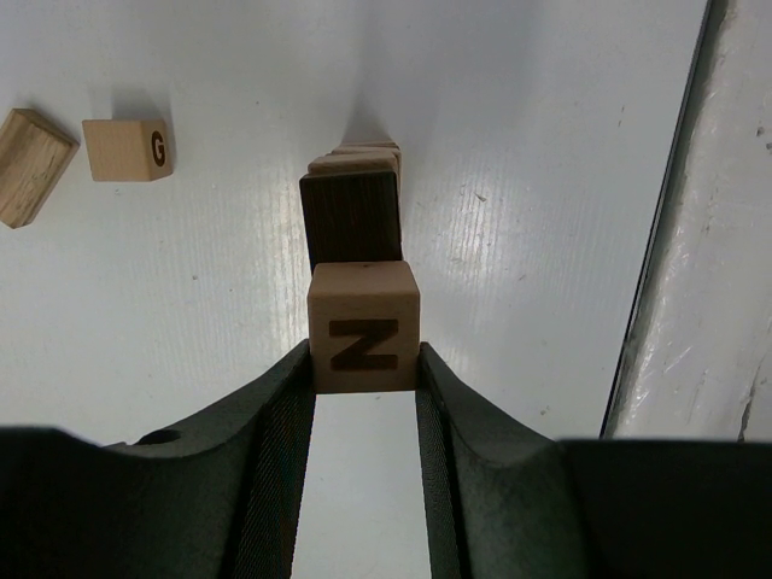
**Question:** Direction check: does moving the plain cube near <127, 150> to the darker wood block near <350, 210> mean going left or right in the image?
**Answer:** Right

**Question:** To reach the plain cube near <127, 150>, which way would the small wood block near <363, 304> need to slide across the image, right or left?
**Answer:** Left

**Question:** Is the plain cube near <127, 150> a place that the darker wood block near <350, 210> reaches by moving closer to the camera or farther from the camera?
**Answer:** Farther

